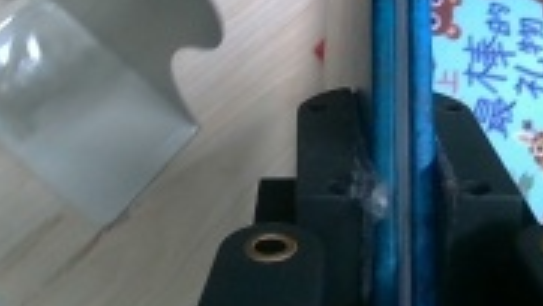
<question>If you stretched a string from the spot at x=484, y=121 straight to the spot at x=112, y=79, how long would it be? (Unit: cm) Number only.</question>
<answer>23.9</answer>
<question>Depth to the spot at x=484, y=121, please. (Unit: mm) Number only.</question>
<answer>415</answer>
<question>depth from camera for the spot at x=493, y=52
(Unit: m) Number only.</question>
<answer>0.431</answer>
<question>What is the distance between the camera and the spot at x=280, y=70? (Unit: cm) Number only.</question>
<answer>43.5</answer>
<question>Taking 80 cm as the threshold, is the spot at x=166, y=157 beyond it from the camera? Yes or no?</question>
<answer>No</answer>
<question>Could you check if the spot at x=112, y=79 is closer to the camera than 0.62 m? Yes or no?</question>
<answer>Yes</answer>
